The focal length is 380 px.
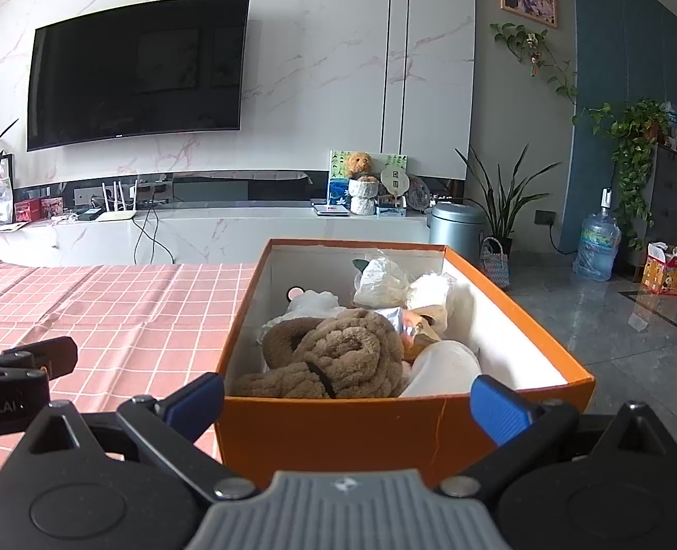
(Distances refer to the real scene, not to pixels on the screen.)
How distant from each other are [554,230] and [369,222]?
1336mm

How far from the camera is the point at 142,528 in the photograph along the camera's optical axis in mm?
44

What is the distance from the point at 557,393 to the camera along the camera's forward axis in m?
0.176

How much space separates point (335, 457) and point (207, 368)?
0.244 metres

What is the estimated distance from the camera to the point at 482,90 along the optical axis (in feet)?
6.089

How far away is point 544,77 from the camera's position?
184.7 cm

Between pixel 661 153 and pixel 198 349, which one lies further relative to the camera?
pixel 661 153

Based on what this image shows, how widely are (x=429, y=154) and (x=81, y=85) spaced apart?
1.844 metres

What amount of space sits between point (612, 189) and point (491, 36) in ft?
4.318

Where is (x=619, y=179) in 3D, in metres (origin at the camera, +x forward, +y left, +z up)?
(2.052, -1.903, 0.668)

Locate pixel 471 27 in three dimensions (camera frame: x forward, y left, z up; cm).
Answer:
(170.6, -72.0, 136.7)

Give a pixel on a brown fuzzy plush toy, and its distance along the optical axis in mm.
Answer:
(339, 356), 252 mm

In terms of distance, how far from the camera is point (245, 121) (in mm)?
1730

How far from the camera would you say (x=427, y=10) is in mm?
1649

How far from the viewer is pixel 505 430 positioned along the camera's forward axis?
0.101 meters

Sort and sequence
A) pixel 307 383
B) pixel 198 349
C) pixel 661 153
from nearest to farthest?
pixel 307 383 → pixel 198 349 → pixel 661 153

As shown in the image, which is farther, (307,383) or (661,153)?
(661,153)

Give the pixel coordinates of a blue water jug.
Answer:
(598, 243)

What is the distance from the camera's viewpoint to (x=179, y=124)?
1.589 meters

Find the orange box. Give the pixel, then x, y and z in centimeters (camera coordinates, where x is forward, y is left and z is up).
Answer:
[385,432], at (17.8, -2.3, -7.7)
